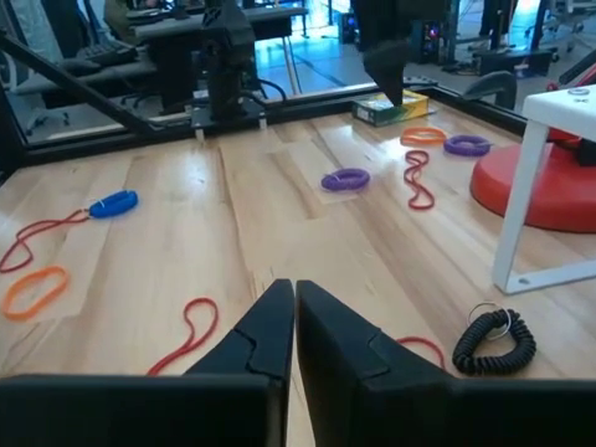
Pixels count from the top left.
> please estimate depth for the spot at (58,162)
24.8 inches
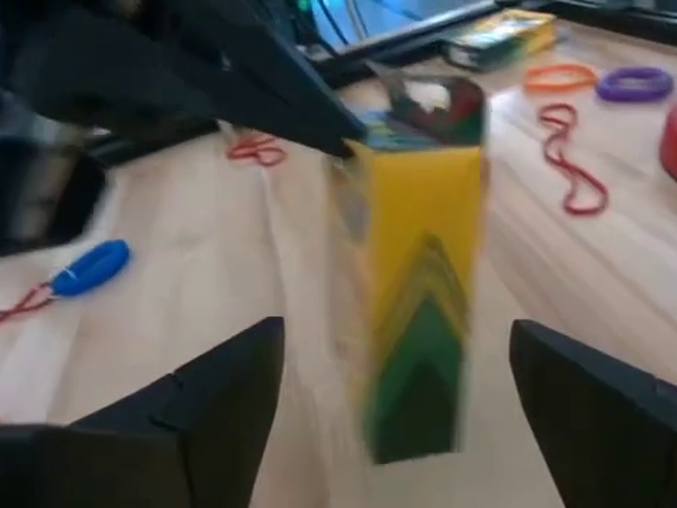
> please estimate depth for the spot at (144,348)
10.7 inches
